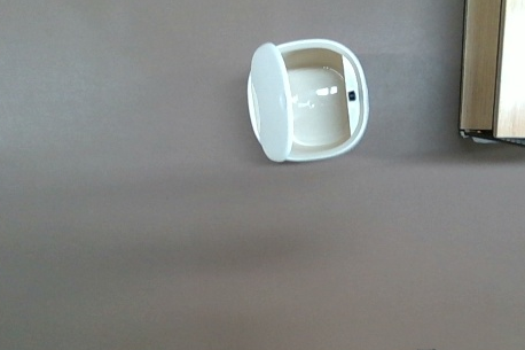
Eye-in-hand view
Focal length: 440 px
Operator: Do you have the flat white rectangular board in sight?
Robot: no
